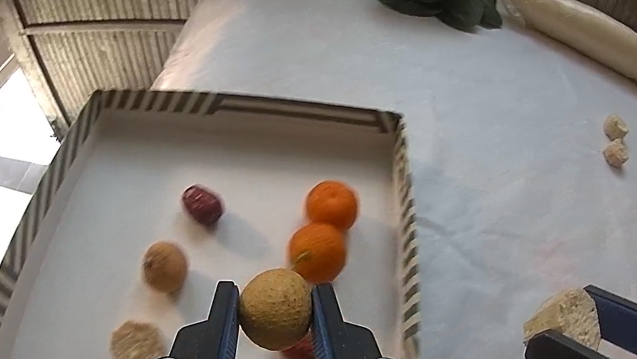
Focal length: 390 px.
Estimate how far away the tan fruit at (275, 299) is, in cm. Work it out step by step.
True span: about 2.4 cm
Opposite edges: (275, 269), (275, 350)
Span in the image = 350 - 269 = 81 px
Distance from the camera = focal length * true span / span in the image = 390 * 2.4 / 81 = 11.6 cm
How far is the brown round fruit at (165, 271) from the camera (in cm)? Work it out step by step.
True span: about 2.7 cm
Opposite edges: (165, 241), (165, 292)
Span in the image = 292 - 241 = 51 px
Distance from the camera = focal length * true span / span in the image = 390 * 2.7 / 51 = 20.6 cm
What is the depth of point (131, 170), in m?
0.260
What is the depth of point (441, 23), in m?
0.385
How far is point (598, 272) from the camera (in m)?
0.213
